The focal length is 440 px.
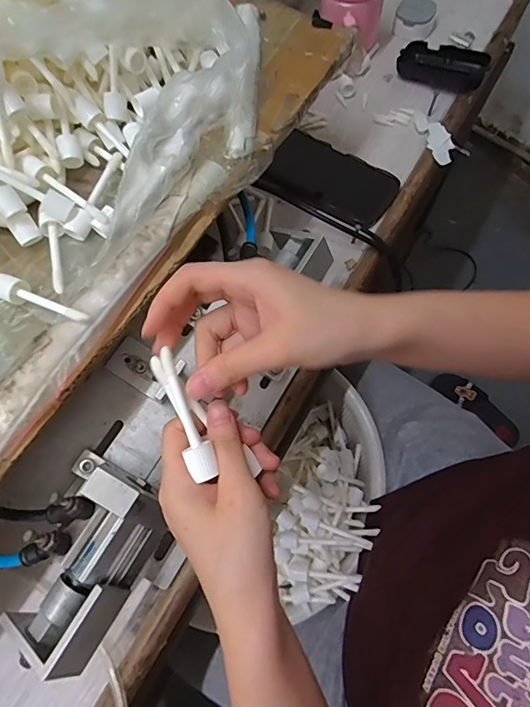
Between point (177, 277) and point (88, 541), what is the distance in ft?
0.661

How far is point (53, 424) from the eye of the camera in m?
0.376

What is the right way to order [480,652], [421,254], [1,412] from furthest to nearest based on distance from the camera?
[421,254], [1,412], [480,652]

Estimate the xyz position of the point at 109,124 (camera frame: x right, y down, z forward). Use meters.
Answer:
(-0.131, -0.193, 0.360)

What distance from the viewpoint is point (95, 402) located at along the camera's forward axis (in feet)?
1.271

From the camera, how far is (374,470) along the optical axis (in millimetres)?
586

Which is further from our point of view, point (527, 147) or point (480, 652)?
point (527, 147)

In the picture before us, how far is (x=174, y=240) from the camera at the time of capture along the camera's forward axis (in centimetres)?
33.9

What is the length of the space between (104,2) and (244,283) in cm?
26.2

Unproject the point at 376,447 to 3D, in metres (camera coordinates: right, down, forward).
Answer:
(0.147, 0.123, 0.588)

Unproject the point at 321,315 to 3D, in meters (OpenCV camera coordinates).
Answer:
(0.032, -0.022, 0.250)

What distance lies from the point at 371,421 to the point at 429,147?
35.5 cm

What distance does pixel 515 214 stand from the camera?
1321 mm

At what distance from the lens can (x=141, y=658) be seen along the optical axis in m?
0.371

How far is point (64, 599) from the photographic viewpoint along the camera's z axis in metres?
0.322

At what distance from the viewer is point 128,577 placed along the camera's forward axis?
13.27 inches

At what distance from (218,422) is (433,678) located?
18.4 cm

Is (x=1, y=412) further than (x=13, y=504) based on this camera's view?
No

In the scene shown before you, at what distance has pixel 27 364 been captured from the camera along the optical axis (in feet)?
0.996

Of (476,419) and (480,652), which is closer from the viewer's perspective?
(480,652)

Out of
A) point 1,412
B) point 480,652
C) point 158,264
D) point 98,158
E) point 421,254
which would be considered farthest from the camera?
point 421,254

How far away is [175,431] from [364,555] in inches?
13.82

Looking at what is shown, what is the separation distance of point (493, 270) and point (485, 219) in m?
0.162
